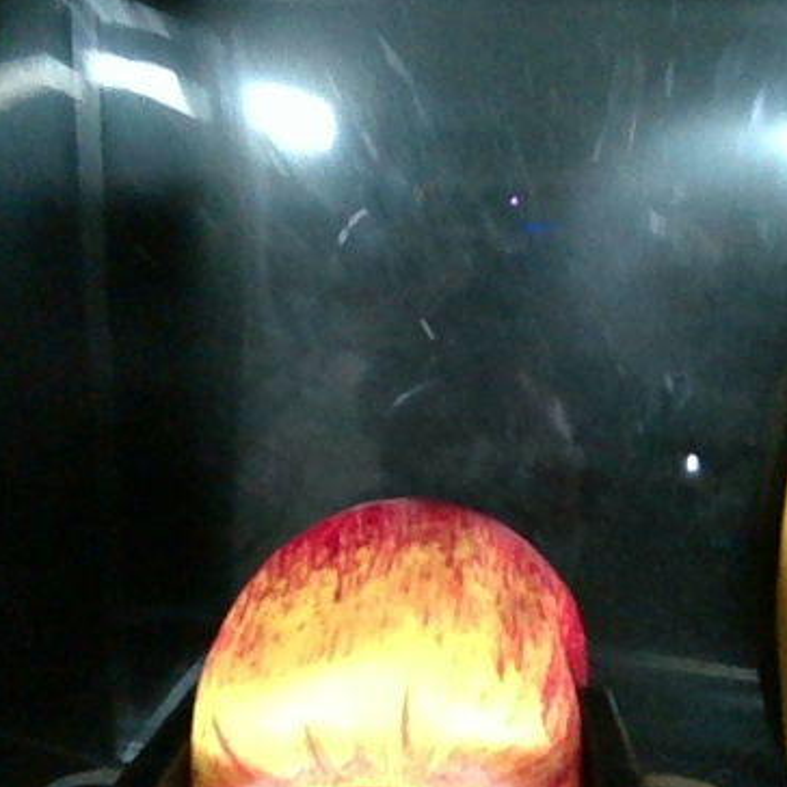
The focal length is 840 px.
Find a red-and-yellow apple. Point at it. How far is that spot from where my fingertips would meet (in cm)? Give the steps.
Where the fingertips would meet: pixel (399, 752), depth: about 16.4 cm
Red-and-yellow apple: pixel (390, 710), depth: about 11.8 cm
Ahead = object depth - fingertip depth = 11.8 - 16.4 = -4.6 cm
Right of the fingertips: about 0.2 cm
Down from the fingertips: about -2.4 cm
Total distance = sqrt(ahead^2 + right^2 + down^2) = sqrt((-4.6)^2 + 0.2^2 + (-2.4)^2) = 5.2 cm
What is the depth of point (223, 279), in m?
0.201
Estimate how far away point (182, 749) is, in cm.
13.3
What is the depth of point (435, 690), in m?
0.119
